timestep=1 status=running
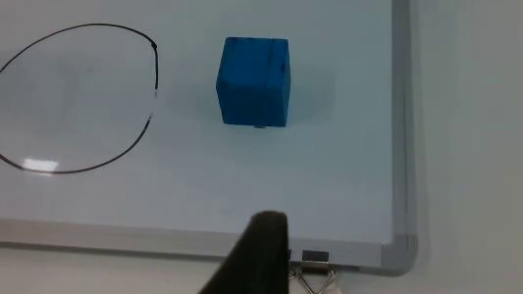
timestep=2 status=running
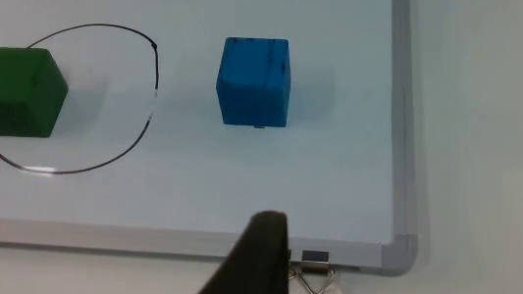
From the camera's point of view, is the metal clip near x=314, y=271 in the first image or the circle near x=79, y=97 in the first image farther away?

The circle

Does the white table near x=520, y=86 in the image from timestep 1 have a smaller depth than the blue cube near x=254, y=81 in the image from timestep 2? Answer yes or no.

No

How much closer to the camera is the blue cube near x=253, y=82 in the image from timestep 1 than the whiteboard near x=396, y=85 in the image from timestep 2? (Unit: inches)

2.7 inches

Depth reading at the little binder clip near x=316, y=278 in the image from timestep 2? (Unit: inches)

Roughly 15.8 inches

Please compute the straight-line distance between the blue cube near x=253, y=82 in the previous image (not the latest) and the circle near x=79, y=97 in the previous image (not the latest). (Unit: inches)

Roughly 6.4 inches

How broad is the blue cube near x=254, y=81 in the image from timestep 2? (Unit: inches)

Roughly 2.2 inches

